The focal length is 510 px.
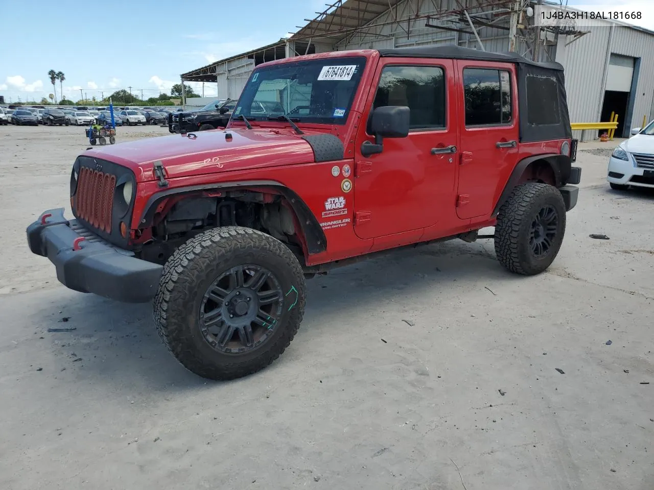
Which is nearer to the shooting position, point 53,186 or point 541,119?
point 541,119

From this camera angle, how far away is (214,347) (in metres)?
3.01

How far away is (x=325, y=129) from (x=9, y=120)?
44.1m

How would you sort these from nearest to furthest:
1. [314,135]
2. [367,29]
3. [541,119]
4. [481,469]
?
1. [481,469]
2. [314,135]
3. [541,119]
4. [367,29]

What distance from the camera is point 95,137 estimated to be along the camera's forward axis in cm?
1834

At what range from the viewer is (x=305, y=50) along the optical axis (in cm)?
2889

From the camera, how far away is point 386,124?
335cm

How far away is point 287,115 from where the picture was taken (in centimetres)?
396

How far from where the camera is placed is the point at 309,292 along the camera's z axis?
4.71m

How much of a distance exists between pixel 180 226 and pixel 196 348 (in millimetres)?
852

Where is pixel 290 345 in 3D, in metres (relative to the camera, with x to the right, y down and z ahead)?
(-0.26, 0.72, 3.66)

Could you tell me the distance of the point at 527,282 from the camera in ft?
16.0

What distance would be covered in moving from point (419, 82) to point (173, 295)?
95.0 inches

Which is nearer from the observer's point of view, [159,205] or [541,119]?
[159,205]

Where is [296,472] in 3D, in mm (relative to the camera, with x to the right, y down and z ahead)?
(-141, 1059, 2369)

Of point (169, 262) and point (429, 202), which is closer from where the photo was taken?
point (169, 262)

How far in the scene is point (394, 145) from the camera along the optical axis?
368 centimetres

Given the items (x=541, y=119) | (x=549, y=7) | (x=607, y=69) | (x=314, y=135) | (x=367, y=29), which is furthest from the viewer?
(x=367, y=29)

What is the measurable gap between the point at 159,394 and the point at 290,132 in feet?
6.54

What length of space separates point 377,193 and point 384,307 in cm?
111

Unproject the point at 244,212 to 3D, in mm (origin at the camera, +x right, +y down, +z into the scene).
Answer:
(-588, -235, 3627)

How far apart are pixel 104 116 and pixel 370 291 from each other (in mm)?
21070

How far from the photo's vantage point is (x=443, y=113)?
402 cm
